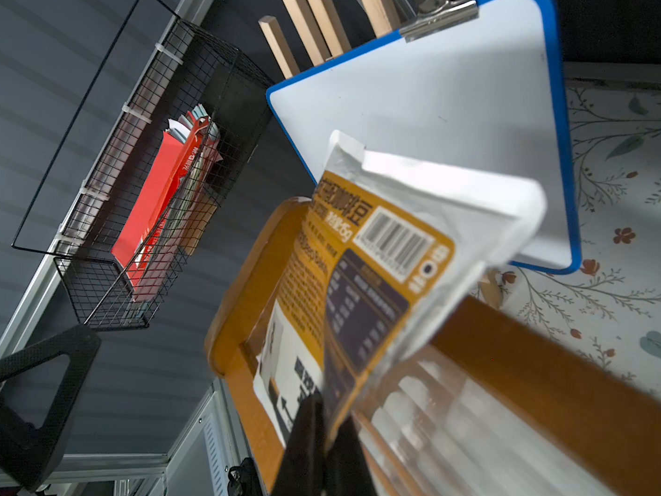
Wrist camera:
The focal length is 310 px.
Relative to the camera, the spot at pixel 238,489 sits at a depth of 52.4 cm.
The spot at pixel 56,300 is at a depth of 51.1 cm.
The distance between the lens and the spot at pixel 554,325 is 32.5 cm.
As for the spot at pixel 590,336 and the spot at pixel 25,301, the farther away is the spot at pixel 25,301.
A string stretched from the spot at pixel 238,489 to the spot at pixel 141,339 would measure 30.7 cm.
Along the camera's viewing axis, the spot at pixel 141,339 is 60.8 cm out.
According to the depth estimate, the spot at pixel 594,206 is 33.5 cm from the camera.
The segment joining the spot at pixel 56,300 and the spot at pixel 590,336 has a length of 72.5 cm.
